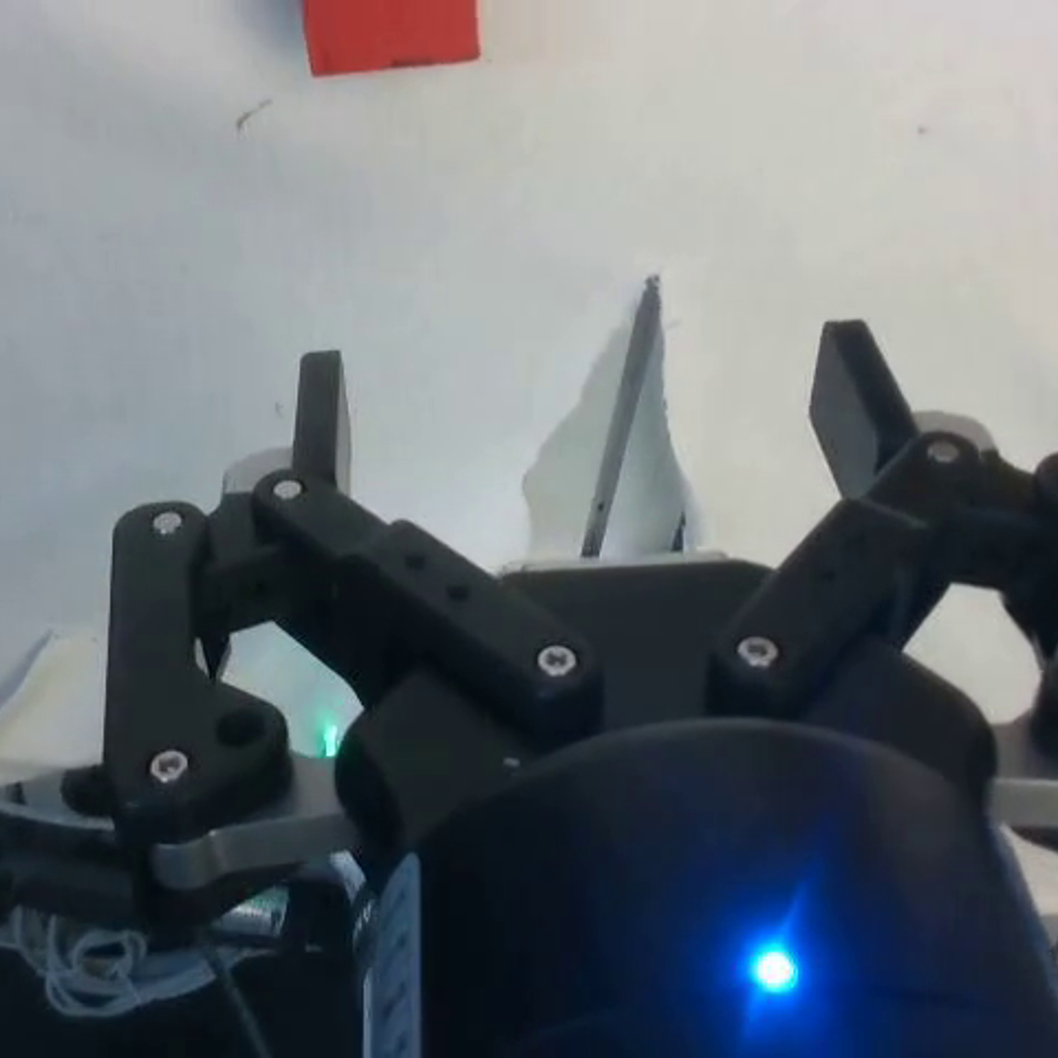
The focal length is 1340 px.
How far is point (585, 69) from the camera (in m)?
0.441
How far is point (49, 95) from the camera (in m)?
0.445
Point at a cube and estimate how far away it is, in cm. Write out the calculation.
Location: (391, 34)
Edges: (305, 38), (481, 38)
Size in pixels = 481 − 305 = 176 px
Actual size ≈ 5.0 cm
Depth = focal length × actual size ÷ size in pixels = 1340 × 5.0 ÷ 176 = 38.1 cm
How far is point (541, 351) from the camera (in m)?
0.520
